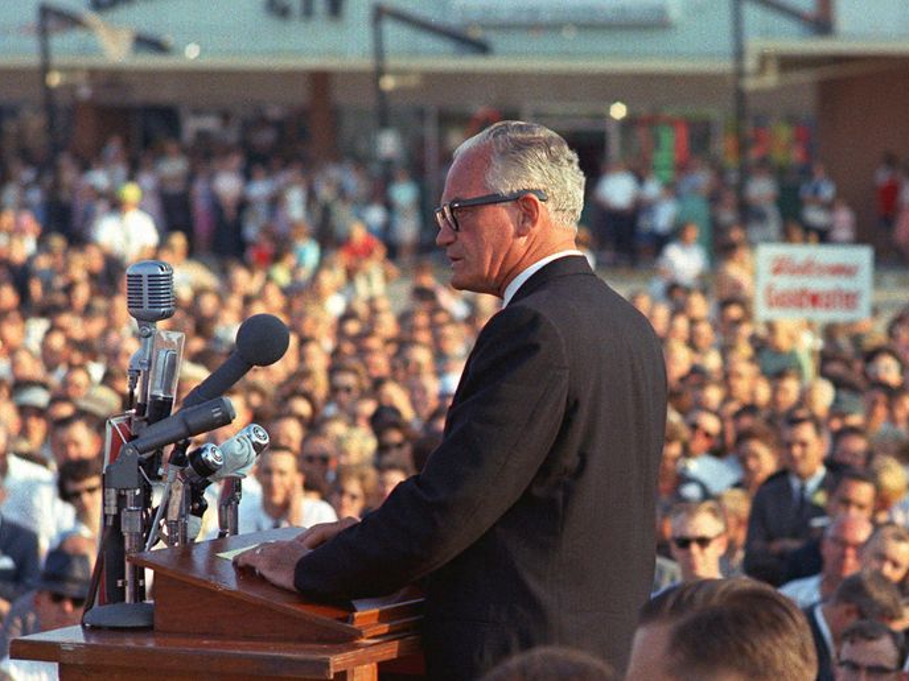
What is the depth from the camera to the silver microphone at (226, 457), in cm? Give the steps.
Edges: (184, 473), (269, 437)
True span parallel to the image plane: about 16.3 cm
Apparent span = sqrt((269 - 184)^2 + (473 - 437)^2) = 92 px
Focal length: about 3800 px
Distance = focal length * true span / apparent span = 3800 * 16.3 / 92 = 673.3 cm
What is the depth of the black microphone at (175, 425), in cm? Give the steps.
Edges: (127, 445), (233, 407)
True span parallel to the image plane: about 19.5 cm
Apparent span = sqrt((233 - 127)^2 + (445 - 407)^2) = 113 px
Distance = focal length * true span / apparent span = 3800 * 19.5 / 113 = 655.8 cm
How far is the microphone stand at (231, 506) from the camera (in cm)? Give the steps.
Edges: (232, 476), (226, 537)
True span parallel to the image plane: about 11.7 cm
Apparent span = sqrt((232 - 226)^2 + (537 - 476)^2) = 61 px
Distance = focal length * true span / apparent span = 3800 * 11.7 / 61 = 728.9 cm
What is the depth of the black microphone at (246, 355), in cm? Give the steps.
Edges: (181, 403), (290, 335)
True span parallel to the image plane: about 23.7 cm
Apparent span = sqrt((290 - 181)^2 + (403 - 335)^2) = 128 px
Distance = focal length * true span / apparent span = 3800 * 23.7 / 128 = 703.6 cm
